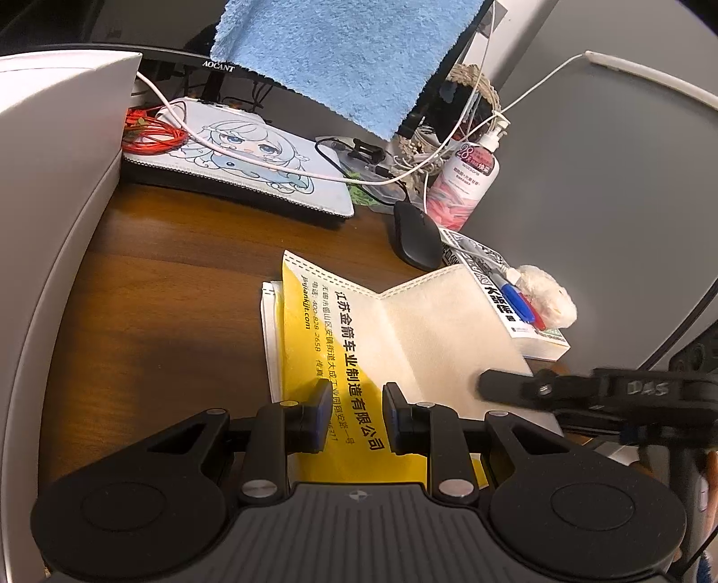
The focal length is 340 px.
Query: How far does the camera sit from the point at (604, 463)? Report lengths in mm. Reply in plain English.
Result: Along the camera's viewing axis, the point at (604, 463) is 58 mm out.
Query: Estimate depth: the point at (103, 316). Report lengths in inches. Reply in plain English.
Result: The distance from the camera to the point at (103, 316) is 5.4 in.
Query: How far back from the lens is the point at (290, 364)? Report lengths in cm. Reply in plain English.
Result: From the lens, the point at (290, 364) is about 15.8 cm away.
